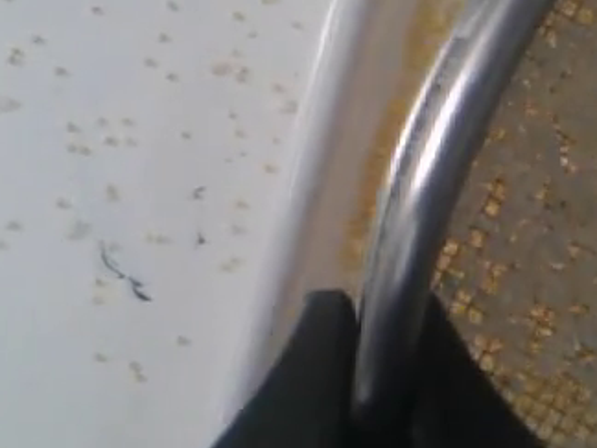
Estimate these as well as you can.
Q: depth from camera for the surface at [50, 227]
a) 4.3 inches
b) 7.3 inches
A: b)
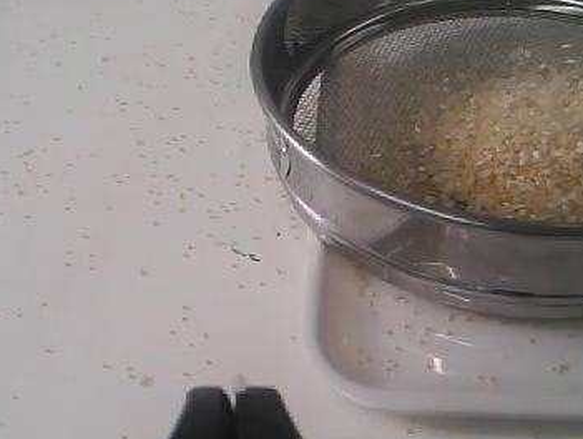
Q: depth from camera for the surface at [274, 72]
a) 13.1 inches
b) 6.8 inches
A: a)
